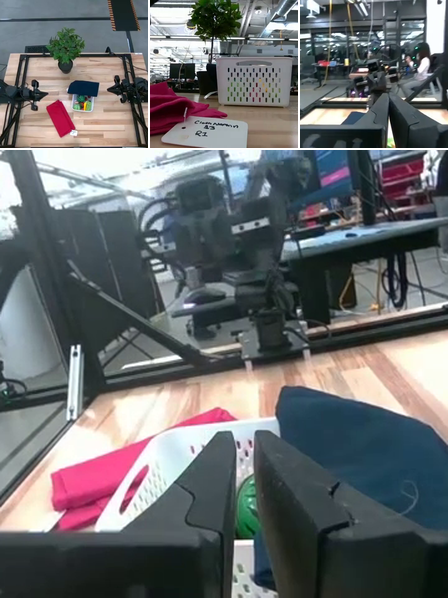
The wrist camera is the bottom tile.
**Question:** I need the offset from my fingertips to the blue cloth @ [367, 460] along my own left/right, up/down and forward/back axes. I need it in millimetres.
**Answer:** right by 101 millimeters, down by 95 millimeters, forward by 142 millimeters

